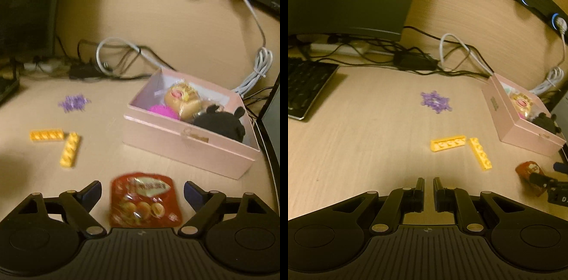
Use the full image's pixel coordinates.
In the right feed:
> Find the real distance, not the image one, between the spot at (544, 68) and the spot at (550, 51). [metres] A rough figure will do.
Looks like 0.07 metres.
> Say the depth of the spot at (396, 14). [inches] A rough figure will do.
Looks like 9 inches.
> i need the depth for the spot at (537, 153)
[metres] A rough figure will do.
I'd say 0.34 metres.
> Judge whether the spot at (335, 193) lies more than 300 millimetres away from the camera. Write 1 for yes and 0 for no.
0
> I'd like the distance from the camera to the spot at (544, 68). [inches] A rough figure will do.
The spot at (544, 68) sits about 16 inches away.
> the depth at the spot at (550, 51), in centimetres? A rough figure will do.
Approximately 35 centimetres.
